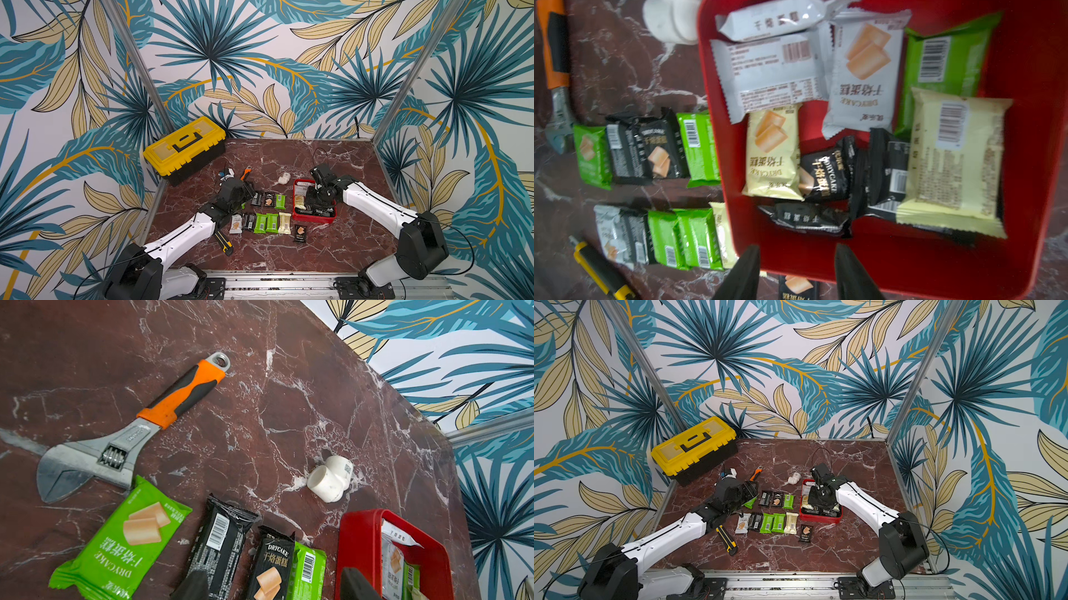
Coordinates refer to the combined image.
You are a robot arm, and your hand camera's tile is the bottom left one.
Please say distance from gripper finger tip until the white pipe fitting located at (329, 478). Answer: 22 centimeters
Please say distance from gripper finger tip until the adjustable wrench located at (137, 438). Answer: 17 centimeters
